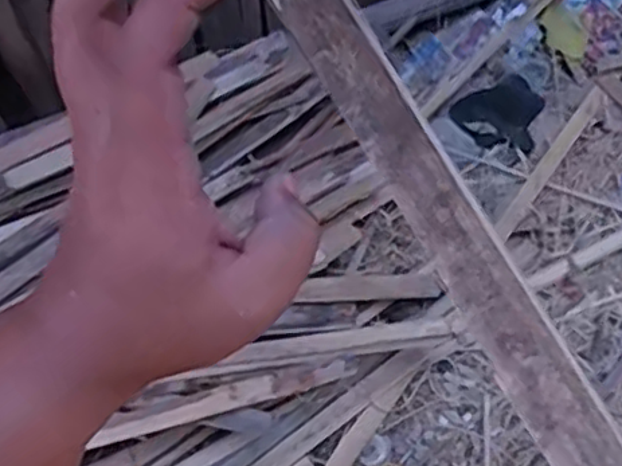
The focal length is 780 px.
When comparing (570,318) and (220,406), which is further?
(570,318)

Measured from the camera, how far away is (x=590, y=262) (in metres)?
0.892

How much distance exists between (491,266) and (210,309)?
10.4cm

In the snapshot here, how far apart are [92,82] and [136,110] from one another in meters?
0.024

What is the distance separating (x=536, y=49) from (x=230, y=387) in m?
0.672

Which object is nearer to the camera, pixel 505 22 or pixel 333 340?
pixel 333 340

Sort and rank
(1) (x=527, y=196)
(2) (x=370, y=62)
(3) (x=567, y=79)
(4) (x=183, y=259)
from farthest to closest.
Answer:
(3) (x=567, y=79)
(1) (x=527, y=196)
(2) (x=370, y=62)
(4) (x=183, y=259)

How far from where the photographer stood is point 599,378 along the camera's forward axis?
0.813 meters

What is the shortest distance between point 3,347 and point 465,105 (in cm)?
84.0

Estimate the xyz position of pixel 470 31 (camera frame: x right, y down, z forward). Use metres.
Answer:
(0.230, -0.289, 1.132)

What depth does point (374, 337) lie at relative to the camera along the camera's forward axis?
0.765 m

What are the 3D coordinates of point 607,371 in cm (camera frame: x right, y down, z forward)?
(31.9, 14.8, 81.7)

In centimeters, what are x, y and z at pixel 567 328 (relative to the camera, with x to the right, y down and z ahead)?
(27.8, 10.3, 82.9)

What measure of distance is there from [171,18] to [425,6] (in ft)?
3.006

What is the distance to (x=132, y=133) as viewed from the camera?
0.831ft

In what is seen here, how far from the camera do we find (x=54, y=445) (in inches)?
11.73

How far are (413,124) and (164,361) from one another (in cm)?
12.8

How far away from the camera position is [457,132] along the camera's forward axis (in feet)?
3.344

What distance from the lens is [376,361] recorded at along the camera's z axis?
0.829 meters

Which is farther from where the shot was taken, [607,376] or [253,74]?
[253,74]

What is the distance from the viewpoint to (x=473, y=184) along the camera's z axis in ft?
3.152

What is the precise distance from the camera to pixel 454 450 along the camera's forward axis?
806 millimetres

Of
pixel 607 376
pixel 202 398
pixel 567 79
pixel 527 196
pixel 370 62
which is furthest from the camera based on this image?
pixel 567 79
